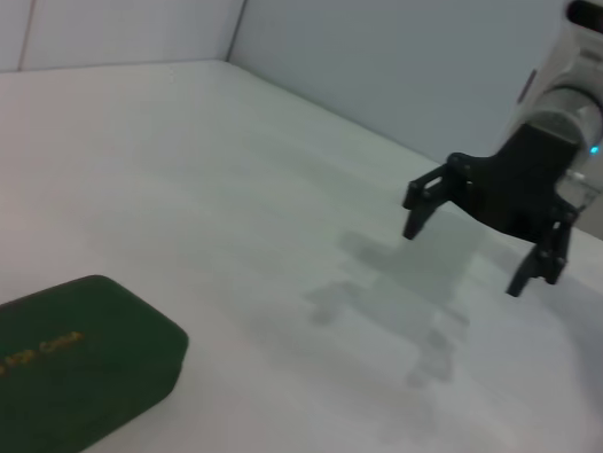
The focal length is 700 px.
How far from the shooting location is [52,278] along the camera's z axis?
1.268 feet

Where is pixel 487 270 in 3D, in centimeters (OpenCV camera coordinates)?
(16.9, 4.0, 63.4)

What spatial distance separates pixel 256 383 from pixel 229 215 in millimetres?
198

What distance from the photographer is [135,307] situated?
360 mm

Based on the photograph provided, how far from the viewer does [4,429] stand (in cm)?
26.8

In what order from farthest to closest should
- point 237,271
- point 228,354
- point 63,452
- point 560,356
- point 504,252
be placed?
point 504,252, point 560,356, point 237,271, point 228,354, point 63,452

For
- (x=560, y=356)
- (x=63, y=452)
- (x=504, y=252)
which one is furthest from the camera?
(x=504, y=252)

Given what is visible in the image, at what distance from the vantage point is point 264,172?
651 mm

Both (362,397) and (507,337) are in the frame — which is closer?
(362,397)

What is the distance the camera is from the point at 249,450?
324 millimetres

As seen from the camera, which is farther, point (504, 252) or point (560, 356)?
point (504, 252)

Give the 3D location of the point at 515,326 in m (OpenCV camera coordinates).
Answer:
(0.167, 0.078, 0.547)

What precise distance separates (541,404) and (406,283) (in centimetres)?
13.6

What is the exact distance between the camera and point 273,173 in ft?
2.15

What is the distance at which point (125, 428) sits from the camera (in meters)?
0.31

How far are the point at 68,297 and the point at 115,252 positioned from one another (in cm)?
8.6

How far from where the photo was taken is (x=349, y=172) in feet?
2.45

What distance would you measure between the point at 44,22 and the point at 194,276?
13.05 inches

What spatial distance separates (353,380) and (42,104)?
368 millimetres

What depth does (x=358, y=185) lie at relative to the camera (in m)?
0.72

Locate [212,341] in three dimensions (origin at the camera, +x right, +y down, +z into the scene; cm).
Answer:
(-4.9, 6.3, 38.7)

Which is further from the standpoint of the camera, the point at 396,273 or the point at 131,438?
the point at 396,273

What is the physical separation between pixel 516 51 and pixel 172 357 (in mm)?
658
